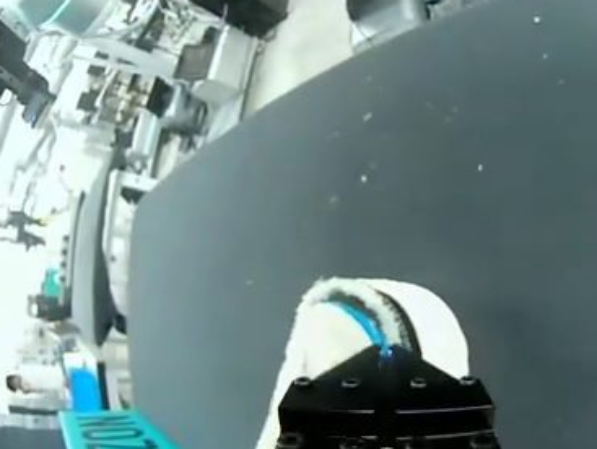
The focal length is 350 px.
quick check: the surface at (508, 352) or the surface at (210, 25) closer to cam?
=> the surface at (508, 352)
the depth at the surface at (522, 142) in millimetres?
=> 138mm
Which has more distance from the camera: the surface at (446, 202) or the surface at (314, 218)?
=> the surface at (314, 218)
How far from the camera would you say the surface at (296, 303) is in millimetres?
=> 234mm
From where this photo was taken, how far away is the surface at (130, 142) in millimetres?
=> 2940mm
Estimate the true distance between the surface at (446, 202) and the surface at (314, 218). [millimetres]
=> 96mm
